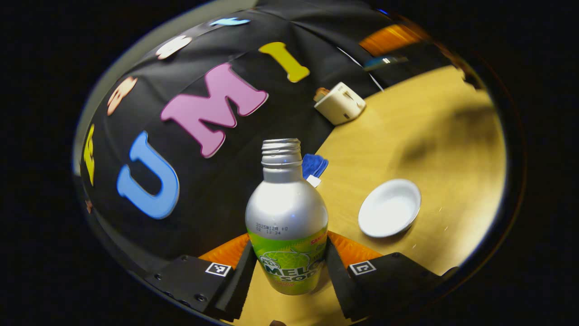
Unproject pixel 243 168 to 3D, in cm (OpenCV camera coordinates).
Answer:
(-15.4, 0.9, 46.4)

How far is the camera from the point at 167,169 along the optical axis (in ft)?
1.21

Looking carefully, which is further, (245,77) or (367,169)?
(245,77)

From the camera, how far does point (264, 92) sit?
0.46 meters

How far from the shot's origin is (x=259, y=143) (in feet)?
1.56

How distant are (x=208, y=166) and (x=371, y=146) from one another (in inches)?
18.76

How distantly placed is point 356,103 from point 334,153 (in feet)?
0.75

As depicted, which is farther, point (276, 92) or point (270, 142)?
point (276, 92)

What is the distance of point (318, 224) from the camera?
85 mm

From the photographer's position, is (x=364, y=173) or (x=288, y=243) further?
(x=364, y=173)

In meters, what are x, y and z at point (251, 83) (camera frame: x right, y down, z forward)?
(-0.139, -0.345, 0.440)

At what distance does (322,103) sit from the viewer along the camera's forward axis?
0.49 meters

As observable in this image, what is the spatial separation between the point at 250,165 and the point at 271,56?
1.739ft

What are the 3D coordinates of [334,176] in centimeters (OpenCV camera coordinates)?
(10.9, 3.0, 33.3)

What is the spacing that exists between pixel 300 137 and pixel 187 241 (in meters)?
0.67

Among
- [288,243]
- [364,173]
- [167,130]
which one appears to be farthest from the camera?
[167,130]

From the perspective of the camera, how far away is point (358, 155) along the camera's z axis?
312 mm

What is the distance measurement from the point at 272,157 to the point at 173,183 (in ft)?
1.62

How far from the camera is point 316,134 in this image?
55.1 centimetres

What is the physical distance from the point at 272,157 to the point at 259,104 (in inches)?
17.63

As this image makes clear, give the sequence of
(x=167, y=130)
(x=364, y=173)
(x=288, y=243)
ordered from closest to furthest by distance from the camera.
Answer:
(x=288, y=243) < (x=364, y=173) < (x=167, y=130)

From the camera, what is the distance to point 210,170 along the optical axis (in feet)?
1.41

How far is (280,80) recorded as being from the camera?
1.565 feet
